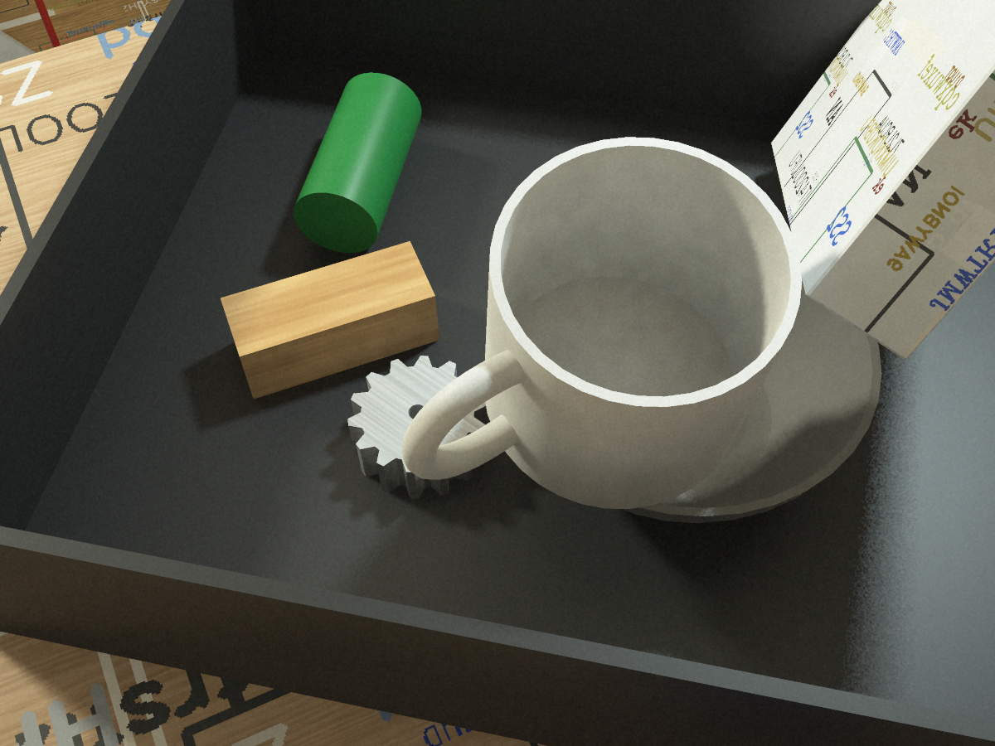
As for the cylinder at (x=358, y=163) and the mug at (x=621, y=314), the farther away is the cylinder.
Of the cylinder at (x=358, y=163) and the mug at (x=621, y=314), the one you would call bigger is the mug.
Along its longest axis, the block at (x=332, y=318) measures 0.075 m.
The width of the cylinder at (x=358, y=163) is 0.034 m.
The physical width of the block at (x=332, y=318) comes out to 0.040 m.
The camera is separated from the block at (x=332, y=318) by 0.457 m.
